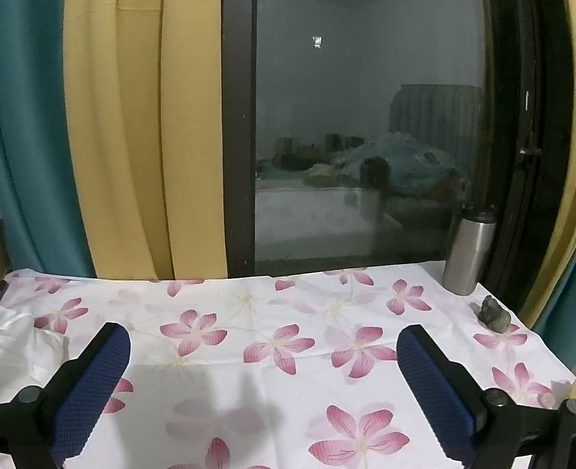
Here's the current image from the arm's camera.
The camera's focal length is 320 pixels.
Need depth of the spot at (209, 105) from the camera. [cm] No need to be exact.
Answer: 42cm
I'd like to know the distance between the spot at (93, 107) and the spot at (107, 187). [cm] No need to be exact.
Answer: 13cm
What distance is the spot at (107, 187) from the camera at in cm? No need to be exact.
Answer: 45cm
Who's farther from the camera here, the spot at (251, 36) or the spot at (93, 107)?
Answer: the spot at (251, 36)
